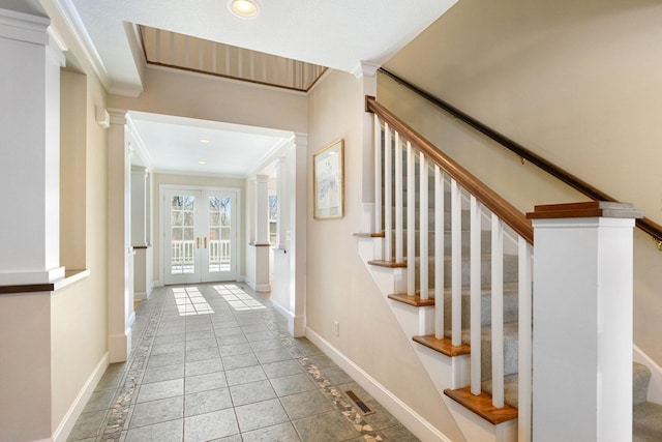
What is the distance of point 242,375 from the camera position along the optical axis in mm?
2564

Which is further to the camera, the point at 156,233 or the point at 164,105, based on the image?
the point at 156,233

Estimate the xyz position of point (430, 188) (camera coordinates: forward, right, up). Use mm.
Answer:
(2938, 918, 295)

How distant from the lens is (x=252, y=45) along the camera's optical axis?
6.95ft

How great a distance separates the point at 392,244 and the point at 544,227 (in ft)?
3.99

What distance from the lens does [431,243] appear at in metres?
2.29

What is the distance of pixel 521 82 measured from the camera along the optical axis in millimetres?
2316

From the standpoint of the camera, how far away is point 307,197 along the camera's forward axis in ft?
11.1

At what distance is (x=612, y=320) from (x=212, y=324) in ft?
12.7

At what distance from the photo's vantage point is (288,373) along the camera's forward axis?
2.60m

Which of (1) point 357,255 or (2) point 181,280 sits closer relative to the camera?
(1) point 357,255

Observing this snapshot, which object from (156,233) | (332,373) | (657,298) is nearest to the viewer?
(657,298)

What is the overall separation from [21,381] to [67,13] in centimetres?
193

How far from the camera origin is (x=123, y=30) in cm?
195

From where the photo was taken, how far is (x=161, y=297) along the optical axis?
5.46 metres

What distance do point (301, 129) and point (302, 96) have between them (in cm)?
35

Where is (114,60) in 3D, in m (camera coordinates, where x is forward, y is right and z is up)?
(2.28, -1.54, 1.14)

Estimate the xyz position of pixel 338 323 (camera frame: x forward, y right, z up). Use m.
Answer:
(2.74, 0.07, -0.88)

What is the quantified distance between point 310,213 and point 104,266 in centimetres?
186

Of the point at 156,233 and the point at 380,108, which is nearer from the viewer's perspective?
the point at 380,108

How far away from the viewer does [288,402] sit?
85.4 inches

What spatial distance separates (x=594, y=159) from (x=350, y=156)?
1.57 metres

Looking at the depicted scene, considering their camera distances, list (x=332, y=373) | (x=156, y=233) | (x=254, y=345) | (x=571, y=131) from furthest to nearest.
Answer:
(x=156, y=233)
(x=254, y=345)
(x=332, y=373)
(x=571, y=131)
